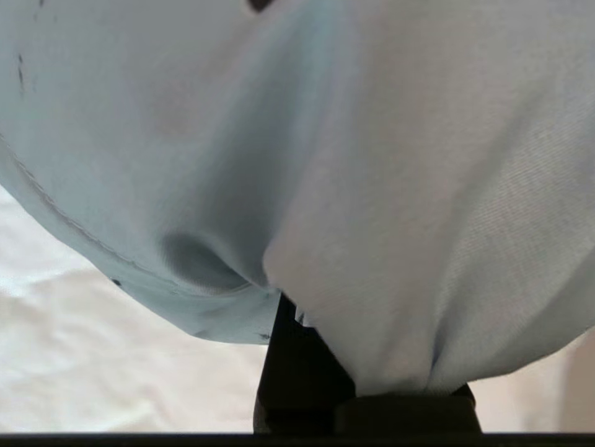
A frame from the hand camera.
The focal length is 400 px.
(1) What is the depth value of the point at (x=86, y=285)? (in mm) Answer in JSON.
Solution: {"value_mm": 451}
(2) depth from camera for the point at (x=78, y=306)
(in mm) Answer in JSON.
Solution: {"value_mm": 447}
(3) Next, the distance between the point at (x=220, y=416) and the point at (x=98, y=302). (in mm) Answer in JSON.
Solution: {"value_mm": 182}
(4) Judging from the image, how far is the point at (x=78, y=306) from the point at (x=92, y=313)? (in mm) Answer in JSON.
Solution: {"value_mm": 20}
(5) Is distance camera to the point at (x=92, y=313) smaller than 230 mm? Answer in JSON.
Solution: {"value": false}
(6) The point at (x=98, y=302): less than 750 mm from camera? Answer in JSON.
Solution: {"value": true}
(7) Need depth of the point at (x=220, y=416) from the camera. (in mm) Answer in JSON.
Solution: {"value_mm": 389}
